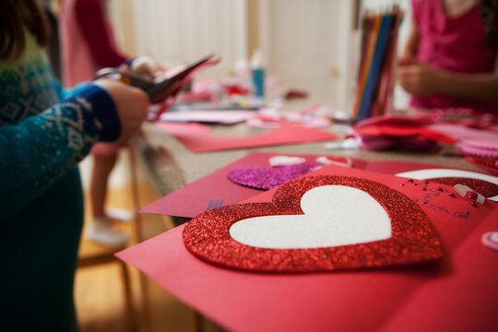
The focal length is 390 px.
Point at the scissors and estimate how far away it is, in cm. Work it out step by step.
Pixel: (156, 84)
Edge pixels: (94, 78), (212, 59)
Span in the image = sqrt((212 - 94)**2 + (78 - 59)**2) = 120 px
True span ~ 14.2 cm
Distance from the camera = focal length * true span / span in the image = 390 * 14.2 / 120 = 46.1 cm
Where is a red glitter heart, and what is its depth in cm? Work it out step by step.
Pixel: (316, 259)
Edge pixels: (183, 237), (434, 231)
Span in the image = sqrt((434 - 183)**2 + (237 - 231)**2) = 251 px
True span ~ 12.4 cm
Distance from the camera = focal length * true span / span in the image = 390 * 12.4 / 251 = 19.3 cm
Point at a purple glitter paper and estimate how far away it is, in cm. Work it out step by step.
Pixel: (269, 175)
Edge pixels: (230, 180), (320, 165)
Span in the image = sqrt((320 - 230)**2 + (180 - 165)**2) = 91 px
True span ~ 7.0 cm
Distance from the camera = focal length * true span / span in the image = 390 * 7.0 / 91 = 30.0 cm
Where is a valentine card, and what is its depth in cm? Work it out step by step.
Pixel: (233, 187)
Edge pixels: (139, 211), (362, 161)
Span in the image = sqrt((362 - 139)**2 + (211 - 161)**2) = 229 px
True span ~ 16.6 cm
Distance from the camera = focal length * true span / span in the image = 390 * 16.6 / 229 = 28.3 cm
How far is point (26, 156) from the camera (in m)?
0.283
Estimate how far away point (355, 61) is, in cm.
55.5
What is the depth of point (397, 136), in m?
0.392
